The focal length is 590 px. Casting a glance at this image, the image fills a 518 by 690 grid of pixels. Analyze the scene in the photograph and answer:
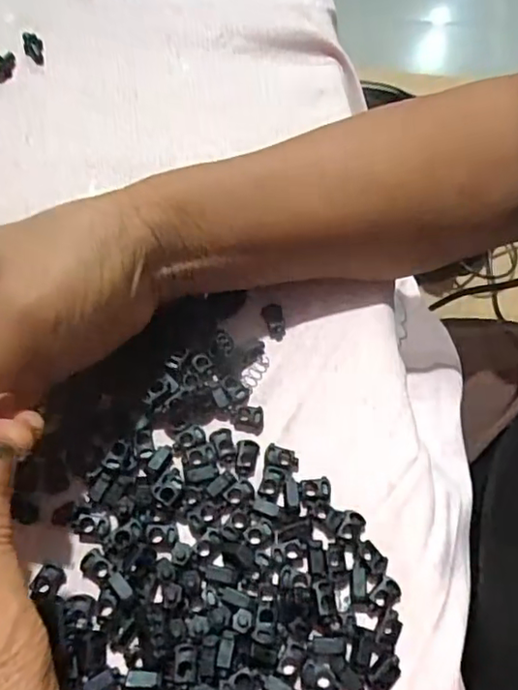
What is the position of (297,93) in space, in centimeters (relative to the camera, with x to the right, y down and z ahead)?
(2.4, -15.7, 36.8)

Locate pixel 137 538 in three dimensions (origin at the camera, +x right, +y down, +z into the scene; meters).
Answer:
(-0.051, 0.082, 0.252)

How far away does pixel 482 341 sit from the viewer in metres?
0.414

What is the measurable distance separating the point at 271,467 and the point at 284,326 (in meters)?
0.073

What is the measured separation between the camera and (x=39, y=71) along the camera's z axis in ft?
1.218

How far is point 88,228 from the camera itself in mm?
227

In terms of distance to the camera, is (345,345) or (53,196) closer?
(345,345)

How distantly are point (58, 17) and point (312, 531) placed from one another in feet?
1.193

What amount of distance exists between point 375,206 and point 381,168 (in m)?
0.018

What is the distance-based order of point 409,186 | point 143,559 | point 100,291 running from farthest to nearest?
point 409,186 > point 143,559 > point 100,291

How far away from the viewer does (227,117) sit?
36.2 cm

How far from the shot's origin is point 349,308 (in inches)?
12.24

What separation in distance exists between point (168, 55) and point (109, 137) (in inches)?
3.01

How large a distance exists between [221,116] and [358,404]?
0.197 metres

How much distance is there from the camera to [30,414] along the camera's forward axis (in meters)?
0.221

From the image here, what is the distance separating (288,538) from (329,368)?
3.35 inches

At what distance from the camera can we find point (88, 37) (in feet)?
1.269

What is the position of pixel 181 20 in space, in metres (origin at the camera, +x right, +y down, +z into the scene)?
(-0.051, -0.215, 0.389)

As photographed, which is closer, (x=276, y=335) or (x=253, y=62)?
(x=276, y=335)

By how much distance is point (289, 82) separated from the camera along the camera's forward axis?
0.372 m

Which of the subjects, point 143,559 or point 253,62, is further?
point 253,62

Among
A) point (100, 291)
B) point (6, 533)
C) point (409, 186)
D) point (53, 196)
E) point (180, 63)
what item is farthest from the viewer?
point (180, 63)

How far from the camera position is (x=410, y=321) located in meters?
0.409
